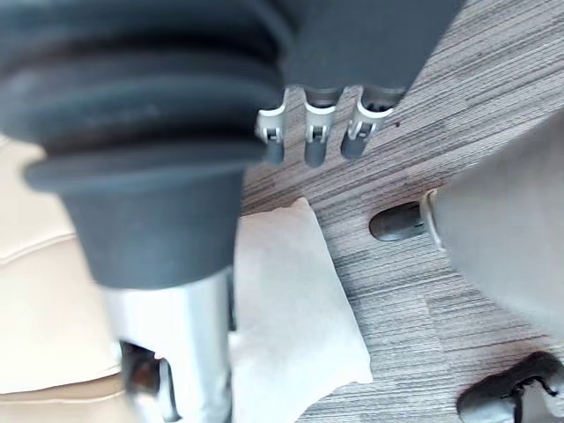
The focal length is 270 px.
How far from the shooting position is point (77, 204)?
0.061 metres

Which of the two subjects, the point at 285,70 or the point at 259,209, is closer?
the point at 285,70

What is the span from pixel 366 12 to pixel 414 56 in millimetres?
22

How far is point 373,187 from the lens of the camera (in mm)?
542

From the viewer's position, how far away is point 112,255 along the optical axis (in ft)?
0.216

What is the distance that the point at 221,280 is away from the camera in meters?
0.078

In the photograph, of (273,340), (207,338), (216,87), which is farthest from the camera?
(273,340)

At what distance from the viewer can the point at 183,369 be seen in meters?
0.083

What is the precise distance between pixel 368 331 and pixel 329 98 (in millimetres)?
514

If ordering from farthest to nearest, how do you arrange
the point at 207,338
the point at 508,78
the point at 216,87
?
the point at 508,78
the point at 207,338
the point at 216,87

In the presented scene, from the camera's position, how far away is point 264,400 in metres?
0.337

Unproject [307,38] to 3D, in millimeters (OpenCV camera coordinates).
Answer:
(8, -47, 67)

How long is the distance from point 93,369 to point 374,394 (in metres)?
0.479

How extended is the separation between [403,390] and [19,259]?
0.665 metres

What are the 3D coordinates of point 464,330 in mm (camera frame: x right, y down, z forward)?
(335, 191, 467)

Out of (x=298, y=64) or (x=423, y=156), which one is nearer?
(x=298, y=64)

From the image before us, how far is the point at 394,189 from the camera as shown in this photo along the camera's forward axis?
527 millimetres

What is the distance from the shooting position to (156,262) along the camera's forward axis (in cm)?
6.6

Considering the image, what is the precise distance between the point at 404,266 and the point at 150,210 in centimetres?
53.6

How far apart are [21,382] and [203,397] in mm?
451

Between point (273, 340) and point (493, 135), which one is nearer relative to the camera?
point (273, 340)

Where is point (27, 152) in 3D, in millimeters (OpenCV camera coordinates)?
(-363, -101, 383)

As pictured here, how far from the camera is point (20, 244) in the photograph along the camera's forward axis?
0.368 metres
